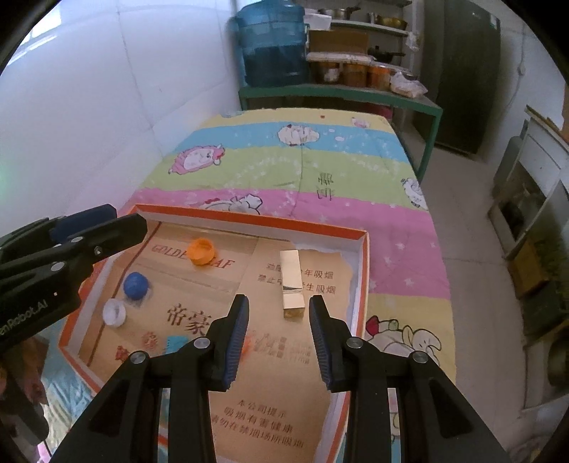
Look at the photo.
Question: For my depth test, please say which of point <312, 74> and point <275, 154> is the farther object.
Answer: Point <312, 74>

Question: Distance from point <133, 216> to point <180, 224>?
Answer: Roughly 160 millimeters

Question: What's the z-distance of point <180, 224> from the camera?
Answer: Roughly 261 millimeters

Question: I'd like the distance from the camera to point <200, 155>.
Answer: Roughly 385 millimeters

Question: Kindly provide the distance between point <275, 154> and point <372, 350>.
Answer: Roughly 343 millimeters

Question: Figure out whether point <133, 216> or point <372, 350> is nearer the camera.
Answer: Point <372, 350>

Question: Let me know the depth of point <301, 114>.
Answer: Roughly 477 millimeters

